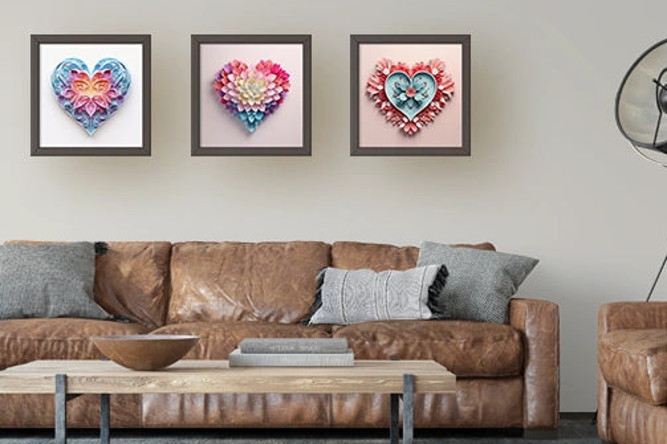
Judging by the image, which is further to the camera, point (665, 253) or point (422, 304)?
point (665, 253)

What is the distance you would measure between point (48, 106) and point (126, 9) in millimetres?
635

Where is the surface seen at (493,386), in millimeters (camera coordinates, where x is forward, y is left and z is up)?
(3975, -642, -658)

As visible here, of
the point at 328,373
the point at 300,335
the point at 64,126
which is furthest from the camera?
the point at 64,126

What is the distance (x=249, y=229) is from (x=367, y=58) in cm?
104

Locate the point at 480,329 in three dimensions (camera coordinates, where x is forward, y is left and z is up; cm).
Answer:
(398, -59, -43)

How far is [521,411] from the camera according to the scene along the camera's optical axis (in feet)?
13.1

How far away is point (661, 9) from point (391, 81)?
143 centimetres

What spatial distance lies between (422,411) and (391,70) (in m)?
1.78

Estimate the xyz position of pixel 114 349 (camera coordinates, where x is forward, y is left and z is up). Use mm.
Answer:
(2933, 649, -377)

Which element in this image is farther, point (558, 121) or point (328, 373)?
point (558, 121)

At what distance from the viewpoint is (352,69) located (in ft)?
16.0

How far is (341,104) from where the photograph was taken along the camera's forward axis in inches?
197

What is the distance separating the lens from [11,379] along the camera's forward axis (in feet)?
9.39

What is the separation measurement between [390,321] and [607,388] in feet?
3.04

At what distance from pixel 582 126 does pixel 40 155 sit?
8.91 feet

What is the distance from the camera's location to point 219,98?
4900 millimetres

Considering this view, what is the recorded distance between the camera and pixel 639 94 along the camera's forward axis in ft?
15.1

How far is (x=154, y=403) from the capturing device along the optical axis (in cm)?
393

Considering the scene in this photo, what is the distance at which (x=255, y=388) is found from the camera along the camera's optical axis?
280 cm

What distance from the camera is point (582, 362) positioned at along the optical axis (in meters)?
4.97

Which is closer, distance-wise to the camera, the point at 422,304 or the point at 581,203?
the point at 422,304

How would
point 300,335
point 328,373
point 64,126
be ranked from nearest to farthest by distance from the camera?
point 328,373, point 300,335, point 64,126
